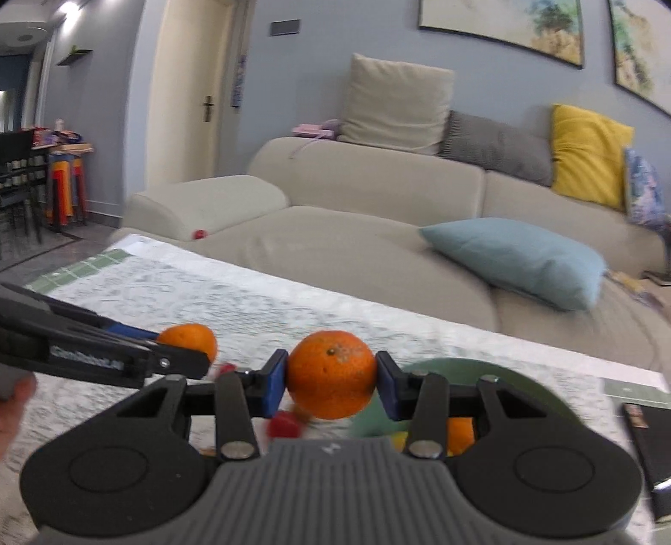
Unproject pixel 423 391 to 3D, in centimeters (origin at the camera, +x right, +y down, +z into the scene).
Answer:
(2.5, 3.3, 8.4)

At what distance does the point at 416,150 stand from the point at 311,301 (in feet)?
3.16

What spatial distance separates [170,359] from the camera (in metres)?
0.15

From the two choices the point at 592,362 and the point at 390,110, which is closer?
the point at 592,362

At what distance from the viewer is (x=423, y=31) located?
111.9cm

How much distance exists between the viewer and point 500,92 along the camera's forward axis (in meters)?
1.10

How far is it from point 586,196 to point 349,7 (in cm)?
138.3

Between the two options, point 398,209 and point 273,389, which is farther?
point 398,209

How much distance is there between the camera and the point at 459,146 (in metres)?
1.15

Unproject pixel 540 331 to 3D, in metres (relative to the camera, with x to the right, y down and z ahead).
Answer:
(0.390, 0.109, 0.511)

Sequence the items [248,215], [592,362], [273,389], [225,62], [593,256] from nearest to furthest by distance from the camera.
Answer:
[273,389] < [592,362] < [593,256] < [248,215] < [225,62]

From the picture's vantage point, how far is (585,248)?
0.66 metres

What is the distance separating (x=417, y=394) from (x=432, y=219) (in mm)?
1130

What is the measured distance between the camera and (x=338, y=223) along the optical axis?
3.058 ft

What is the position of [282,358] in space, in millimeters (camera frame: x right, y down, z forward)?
(-22, 35, 128)

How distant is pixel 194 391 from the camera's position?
8.3cm

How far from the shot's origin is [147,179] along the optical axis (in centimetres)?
216.0

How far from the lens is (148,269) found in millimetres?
540

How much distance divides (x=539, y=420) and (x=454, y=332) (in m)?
0.43

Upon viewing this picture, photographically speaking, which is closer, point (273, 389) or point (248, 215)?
point (273, 389)

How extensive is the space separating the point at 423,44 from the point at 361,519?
159.0cm

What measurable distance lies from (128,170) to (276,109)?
1.30 meters

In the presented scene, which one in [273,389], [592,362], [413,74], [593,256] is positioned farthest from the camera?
[413,74]
